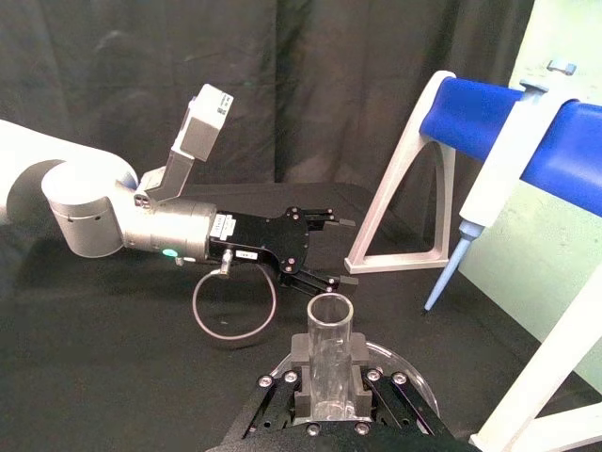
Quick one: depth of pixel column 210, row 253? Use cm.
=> 36.5 centimeters.
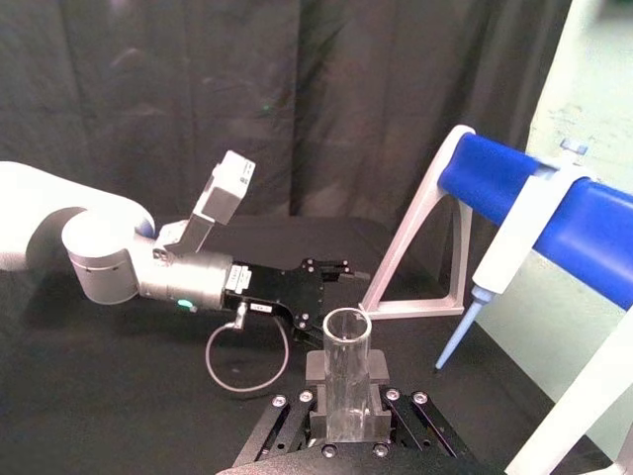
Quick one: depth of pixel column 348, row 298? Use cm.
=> 60.5 centimeters.
